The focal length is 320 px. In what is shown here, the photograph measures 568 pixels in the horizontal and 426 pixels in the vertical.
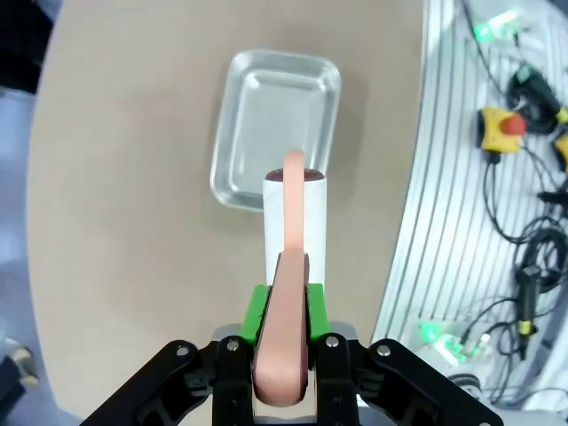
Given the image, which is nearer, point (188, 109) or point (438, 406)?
point (438, 406)

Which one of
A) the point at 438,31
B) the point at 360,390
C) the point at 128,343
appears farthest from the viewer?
the point at 438,31

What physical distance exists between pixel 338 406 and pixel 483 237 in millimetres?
619

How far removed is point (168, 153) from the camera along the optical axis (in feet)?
1.346

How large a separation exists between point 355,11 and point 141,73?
31.1 cm

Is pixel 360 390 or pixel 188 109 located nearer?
pixel 360 390

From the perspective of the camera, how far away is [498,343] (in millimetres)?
584

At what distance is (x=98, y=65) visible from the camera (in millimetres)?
390

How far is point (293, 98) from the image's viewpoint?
1.296 feet

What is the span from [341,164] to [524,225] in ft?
1.555

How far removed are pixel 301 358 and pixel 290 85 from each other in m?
0.360

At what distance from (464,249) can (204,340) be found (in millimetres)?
505

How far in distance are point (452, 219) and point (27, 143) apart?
6.169 ft

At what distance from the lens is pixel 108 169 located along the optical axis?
0.415m

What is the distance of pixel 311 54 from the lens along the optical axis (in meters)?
0.387

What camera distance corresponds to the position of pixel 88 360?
46.9 centimetres

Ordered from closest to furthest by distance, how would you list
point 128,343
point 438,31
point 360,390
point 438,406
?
point 438,406 < point 360,390 < point 128,343 < point 438,31

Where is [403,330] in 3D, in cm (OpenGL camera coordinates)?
(24.1, -22.6, -58.9)

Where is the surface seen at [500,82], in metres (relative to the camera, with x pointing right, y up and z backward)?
(0.449, 0.280, -0.515)

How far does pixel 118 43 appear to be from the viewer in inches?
15.17

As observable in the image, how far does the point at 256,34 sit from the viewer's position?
0.384 m

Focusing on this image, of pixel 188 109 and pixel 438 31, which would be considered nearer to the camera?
pixel 188 109

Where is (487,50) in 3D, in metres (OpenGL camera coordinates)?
(0.423, 0.346, -0.506)
